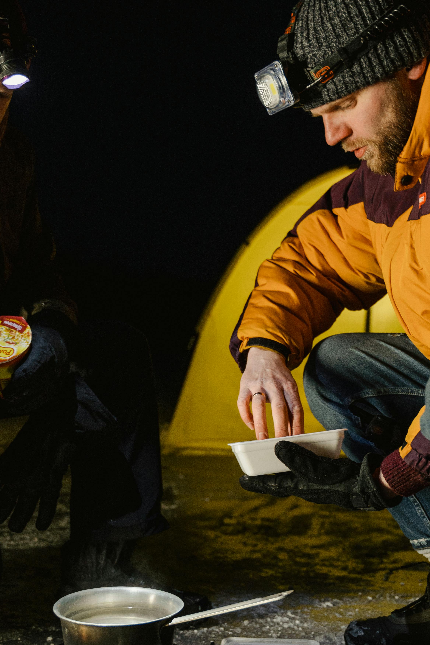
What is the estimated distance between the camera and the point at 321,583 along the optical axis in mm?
2133

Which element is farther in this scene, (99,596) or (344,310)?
(344,310)

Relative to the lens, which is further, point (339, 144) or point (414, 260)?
point (339, 144)

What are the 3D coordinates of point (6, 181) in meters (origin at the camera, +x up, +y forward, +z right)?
(0.38, 2.16, -0.57)

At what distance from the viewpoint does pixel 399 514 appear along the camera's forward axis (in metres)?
1.71

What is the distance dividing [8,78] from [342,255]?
2.95 ft

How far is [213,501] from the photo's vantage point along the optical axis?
2971mm

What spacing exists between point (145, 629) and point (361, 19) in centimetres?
126

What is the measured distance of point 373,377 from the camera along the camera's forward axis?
1.88 meters

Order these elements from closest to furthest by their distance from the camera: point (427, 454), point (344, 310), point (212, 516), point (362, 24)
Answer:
point (427, 454)
point (362, 24)
point (212, 516)
point (344, 310)

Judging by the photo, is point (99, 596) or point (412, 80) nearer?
point (99, 596)

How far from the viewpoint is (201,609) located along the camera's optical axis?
1911 millimetres

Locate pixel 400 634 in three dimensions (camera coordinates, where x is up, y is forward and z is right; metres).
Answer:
(-0.66, 1.69, 0.39)

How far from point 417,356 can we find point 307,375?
0.27m

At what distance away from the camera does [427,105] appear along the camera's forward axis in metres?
1.60

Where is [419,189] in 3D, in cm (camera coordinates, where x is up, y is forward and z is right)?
(27, 167, 42)

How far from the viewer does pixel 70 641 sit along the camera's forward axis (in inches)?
51.4

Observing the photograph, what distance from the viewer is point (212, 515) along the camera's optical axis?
2.80 m

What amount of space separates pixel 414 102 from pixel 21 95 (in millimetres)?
3514

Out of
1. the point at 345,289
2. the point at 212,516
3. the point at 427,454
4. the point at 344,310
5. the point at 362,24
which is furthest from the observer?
the point at 344,310

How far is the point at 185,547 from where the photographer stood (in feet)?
8.00

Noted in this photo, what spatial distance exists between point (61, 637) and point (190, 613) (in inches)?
11.6

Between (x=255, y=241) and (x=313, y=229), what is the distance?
5.58 ft
